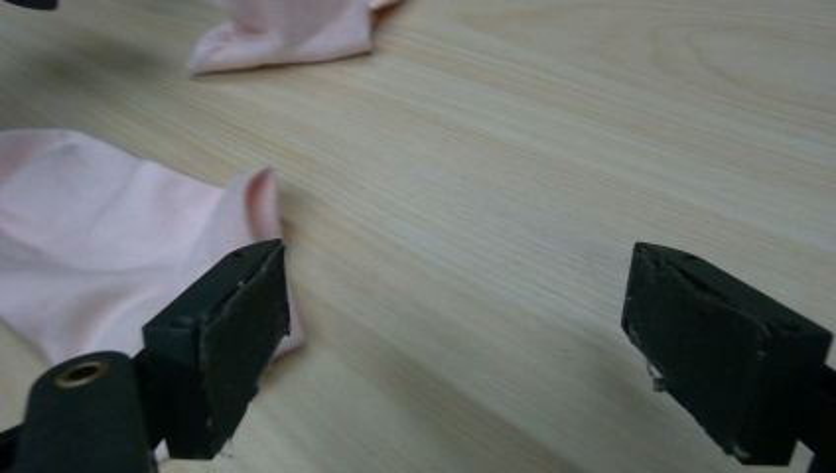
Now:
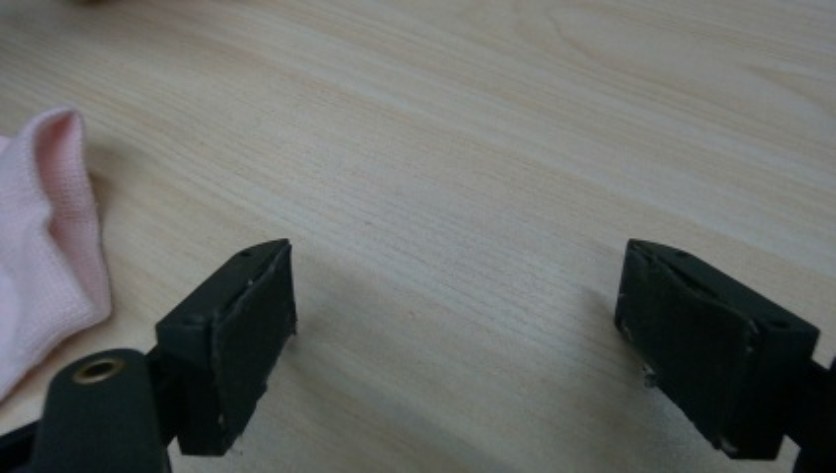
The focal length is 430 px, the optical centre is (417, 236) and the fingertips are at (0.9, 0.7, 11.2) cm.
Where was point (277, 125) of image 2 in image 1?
[425, 168]
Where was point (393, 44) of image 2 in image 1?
[528, 84]
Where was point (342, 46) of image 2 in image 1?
[479, 89]
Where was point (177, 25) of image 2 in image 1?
[332, 78]
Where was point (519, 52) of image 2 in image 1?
[658, 85]
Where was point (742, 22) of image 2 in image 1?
out of view
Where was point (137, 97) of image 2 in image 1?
[302, 145]
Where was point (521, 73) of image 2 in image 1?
[661, 108]
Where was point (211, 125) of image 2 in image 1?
[368, 169]
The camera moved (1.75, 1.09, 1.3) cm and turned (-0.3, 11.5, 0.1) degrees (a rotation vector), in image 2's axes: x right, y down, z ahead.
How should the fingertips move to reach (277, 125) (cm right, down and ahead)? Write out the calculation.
Same point in image 1: (425, 168)
Lens distortion: small
Corrected for the turn = (425, 168) rotated by (0.3, -11.5, -0.1) degrees = (338, 165)
Parallax in x = 338 - 277 = 61 px
Pixels from centre = 338 - 417 = -79 px
Depth = (focal length * move right - pixels from centre * move ahead) / parallax = (430 * 1.75 - (-79) * 1.3) / 61 = (752.5 - (-102.7)) / 61 = 855.2 / 61 = 14.0 cm
Right of the camera = (x - centre x) * depth / focal length = (277 - 417) * 14.0 / 430 = -4.6 cm
Down from the camera = (y - centre y) * depth / focal length = (125 - 236) * 14.0 / 430 = -3.6 cm
Offset = (right, down, depth) - fingertips = (-4.6, -3.6, 14.0) - (0.9, 0.7, 11.2) = (-5.5, -4.3, 2.8) cm
If I closed now, would that point be between the fingertips? no
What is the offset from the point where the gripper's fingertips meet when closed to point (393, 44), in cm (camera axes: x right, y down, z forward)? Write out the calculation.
Same point in image 1: (528, 84)
Lens distortion: small
Corrected for the turn = (528, 84) rotated by (0.3, -11.5, -0.1) degrees = (439, 86)
Parallax in x = 439 - 393 = 46 px
Pixels from centre = 439 - 417 = 22 px
Depth = (focal length * move right - pixels from centre * move ahead) / parallax = (430 * 1.75 - 22 * 1.3) / 46 = (752.5 - 28.6) / 46 = 723.9 / 46 = 15.7 cm
Right of the camera = (x - centre x) * depth / focal length = (393 - 417) * 15.7 / 430 = -0.9 cm
Down from the camera = (y - centre y) * depth / focal length = (44 - 236) * 15.7 / 430 = -7.0 cm
Offset = (right, down, depth) - fingertips = (-0.9, -7.0, 15.7) - (0.9, 0.7, 11.2) = (-1.8, -7.7, 4.5) cm
If I closed now, would that point be between the fingertips? no
